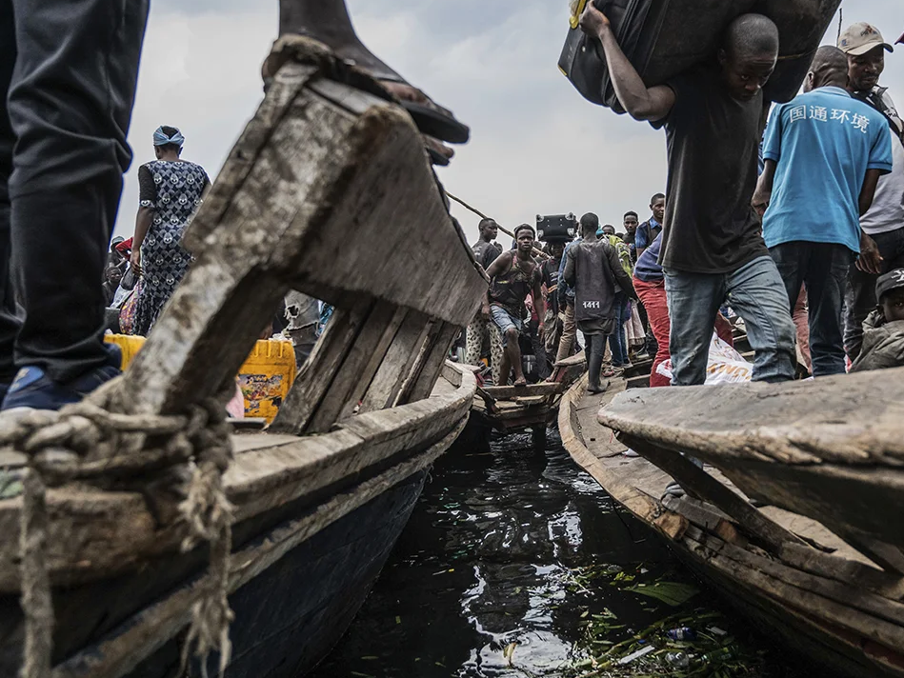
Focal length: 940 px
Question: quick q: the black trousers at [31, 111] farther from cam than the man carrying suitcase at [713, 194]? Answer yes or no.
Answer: no

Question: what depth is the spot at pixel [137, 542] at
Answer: 1.12 m

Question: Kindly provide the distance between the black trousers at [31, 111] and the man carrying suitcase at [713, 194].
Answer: 1.86 m

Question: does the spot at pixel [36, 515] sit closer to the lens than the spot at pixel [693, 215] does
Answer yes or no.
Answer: yes

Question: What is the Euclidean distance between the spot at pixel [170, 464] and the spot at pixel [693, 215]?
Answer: 1.94 m

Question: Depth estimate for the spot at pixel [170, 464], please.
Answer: 1.15 m

